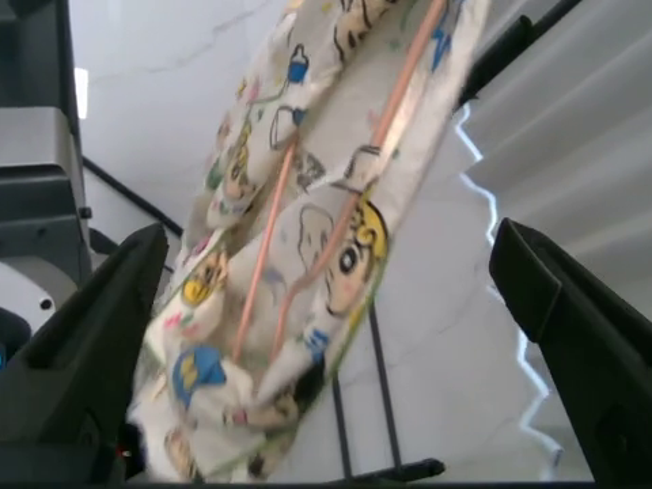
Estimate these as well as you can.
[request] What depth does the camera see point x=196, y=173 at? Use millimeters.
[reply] 1165
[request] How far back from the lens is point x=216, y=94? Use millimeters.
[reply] 1265
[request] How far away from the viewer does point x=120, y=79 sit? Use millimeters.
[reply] 1164
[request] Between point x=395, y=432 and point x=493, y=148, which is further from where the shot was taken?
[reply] point x=493, y=148
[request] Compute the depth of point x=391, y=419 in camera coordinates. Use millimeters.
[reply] 1158
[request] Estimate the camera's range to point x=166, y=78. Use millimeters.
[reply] 1220
